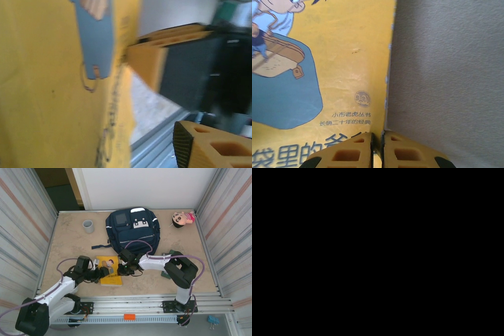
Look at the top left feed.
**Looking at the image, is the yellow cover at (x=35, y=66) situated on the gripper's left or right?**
Left.

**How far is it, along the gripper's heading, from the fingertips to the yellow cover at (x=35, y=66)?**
0.028 m.

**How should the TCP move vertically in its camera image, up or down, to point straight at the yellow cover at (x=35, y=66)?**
Up.

